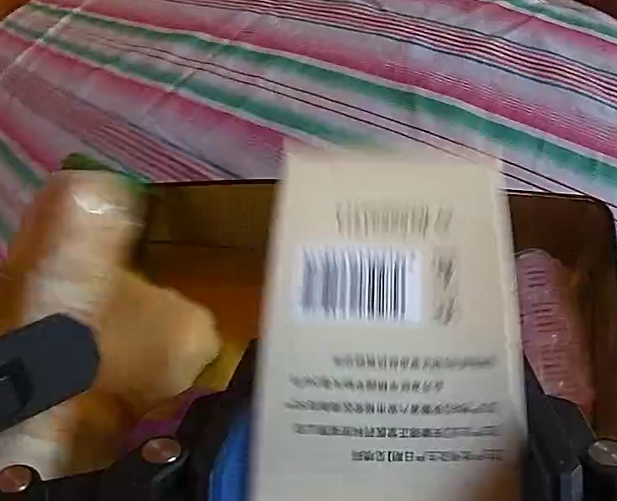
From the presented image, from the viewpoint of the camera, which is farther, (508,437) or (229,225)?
(229,225)

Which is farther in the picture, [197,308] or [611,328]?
[197,308]

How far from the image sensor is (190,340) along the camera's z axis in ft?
0.712

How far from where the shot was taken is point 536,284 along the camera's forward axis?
0.581 feet

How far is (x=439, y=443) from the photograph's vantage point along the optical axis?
3.41 inches

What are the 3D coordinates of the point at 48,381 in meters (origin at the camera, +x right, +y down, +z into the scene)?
(-0.059, 0.030, 0.103)

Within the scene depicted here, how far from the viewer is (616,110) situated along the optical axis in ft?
0.836

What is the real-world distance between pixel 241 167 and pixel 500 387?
0.247 meters

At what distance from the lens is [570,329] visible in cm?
16.5

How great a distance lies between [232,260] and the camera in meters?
0.275

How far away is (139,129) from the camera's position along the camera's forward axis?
369mm

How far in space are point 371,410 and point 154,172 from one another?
0.283 m

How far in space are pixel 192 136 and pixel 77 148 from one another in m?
0.115

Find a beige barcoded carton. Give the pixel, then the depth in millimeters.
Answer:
(387, 366), 96 millimeters

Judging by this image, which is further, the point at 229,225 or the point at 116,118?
the point at 116,118

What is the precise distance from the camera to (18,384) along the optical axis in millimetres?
98

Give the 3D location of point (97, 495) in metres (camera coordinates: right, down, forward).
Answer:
(-0.037, 0.042, 0.076)

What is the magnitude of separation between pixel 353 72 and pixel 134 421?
0.255 metres
